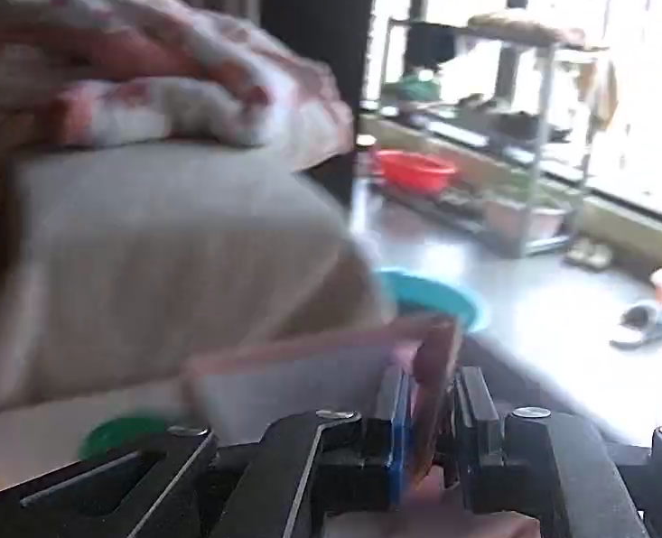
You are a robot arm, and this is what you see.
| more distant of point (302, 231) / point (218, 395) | point (302, 231) |
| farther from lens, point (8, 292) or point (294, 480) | point (8, 292) |
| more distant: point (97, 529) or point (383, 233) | point (383, 233) |
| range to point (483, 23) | 2285 millimetres |
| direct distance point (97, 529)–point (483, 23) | 2459 millimetres |
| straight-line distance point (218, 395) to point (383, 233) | 2099 millimetres |
